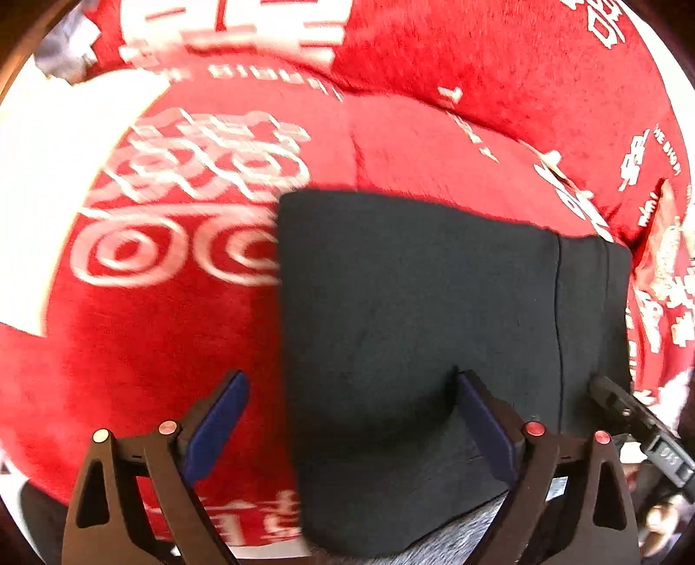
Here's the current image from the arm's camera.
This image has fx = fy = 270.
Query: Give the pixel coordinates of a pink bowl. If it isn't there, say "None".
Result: None
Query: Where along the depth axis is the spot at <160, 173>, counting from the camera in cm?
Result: 14.2
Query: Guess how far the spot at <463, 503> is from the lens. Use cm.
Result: 9.4
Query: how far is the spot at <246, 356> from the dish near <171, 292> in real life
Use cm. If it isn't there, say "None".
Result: None
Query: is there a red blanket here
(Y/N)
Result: Y
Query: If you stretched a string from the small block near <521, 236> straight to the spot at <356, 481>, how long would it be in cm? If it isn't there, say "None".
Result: None
